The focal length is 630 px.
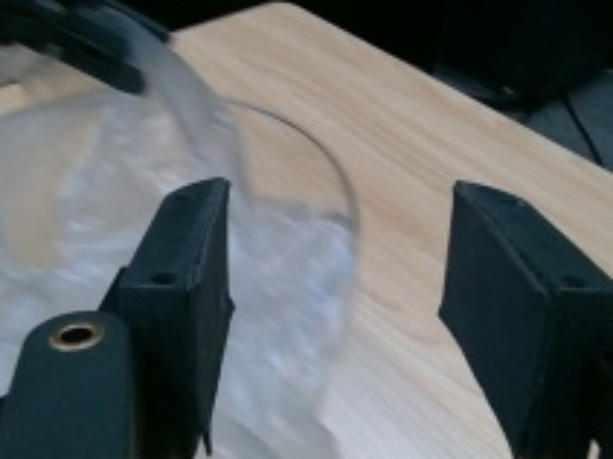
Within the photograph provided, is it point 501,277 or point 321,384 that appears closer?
point 501,277

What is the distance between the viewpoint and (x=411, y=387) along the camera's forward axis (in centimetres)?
36.5

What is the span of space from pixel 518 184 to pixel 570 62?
52.89 inches

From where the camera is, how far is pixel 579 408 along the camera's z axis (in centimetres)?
7.8

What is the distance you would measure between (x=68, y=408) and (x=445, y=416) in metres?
0.32

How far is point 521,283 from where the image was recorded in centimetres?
8.0

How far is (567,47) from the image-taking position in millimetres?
1604

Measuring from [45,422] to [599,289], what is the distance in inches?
2.35

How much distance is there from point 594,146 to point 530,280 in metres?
1.74

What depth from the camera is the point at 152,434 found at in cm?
7.7

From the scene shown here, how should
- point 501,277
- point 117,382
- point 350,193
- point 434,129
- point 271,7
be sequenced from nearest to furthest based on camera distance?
point 117,382, point 501,277, point 350,193, point 434,129, point 271,7

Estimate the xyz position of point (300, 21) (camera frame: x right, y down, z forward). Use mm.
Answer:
(-7, -238, 709)

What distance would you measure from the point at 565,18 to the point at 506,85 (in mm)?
222

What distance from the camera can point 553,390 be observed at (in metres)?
0.08

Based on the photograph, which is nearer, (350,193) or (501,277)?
(501,277)

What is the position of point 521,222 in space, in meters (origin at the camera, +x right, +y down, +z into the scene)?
(0.030, -0.001, 0.089)

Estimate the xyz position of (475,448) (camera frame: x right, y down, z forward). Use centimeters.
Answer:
(8.7, 11.4, 34.0)

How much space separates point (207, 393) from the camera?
84 mm

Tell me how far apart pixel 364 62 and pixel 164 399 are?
0.60m

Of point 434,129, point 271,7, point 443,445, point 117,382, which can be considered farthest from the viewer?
point 271,7

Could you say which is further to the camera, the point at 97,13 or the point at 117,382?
the point at 97,13

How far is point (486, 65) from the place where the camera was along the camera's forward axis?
5.379ft

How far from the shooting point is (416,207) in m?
0.48
